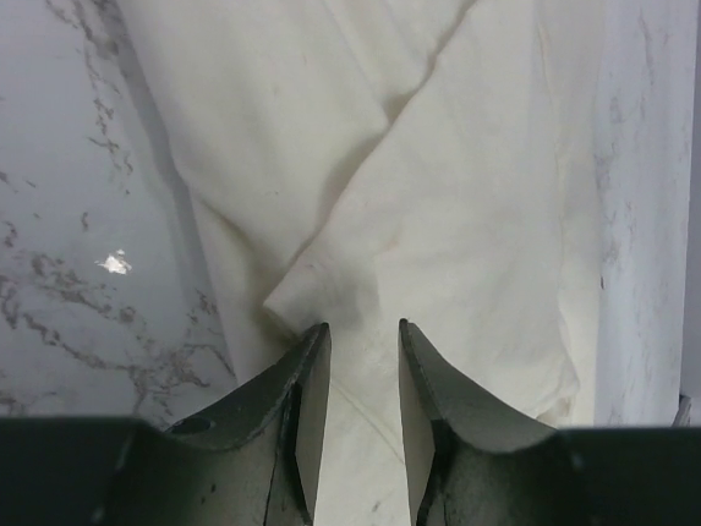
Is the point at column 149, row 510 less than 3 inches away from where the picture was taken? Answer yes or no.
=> yes
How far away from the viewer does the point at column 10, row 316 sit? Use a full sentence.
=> From the viewpoint of this photo, the point at column 10, row 316 is 3.8 inches away.
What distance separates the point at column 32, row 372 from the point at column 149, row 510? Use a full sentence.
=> The Euclidean distance from the point at column 32, row 372 to the point at column 149, row 510 measures 3.3 inches.
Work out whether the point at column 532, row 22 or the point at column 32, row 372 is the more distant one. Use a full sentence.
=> Comparing how far the point at column 532, row 22 and the point at column 32, row 372 are from the camera, the farther is the point at column 532, row 22.
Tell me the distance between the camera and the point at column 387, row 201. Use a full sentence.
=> The image puts the point at column 387, row 201 at a depth of 6.6 inches.
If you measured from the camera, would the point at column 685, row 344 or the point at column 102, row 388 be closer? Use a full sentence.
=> Of the point at column 685, row 344 and the point at column 102, row 388, the shallower in depth is the point at column 102, row 388.
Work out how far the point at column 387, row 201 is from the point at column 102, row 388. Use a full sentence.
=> The Euclidean distance from the point at column 387, row 201 to the point at column 102, row 388 measures 4.1 inches.
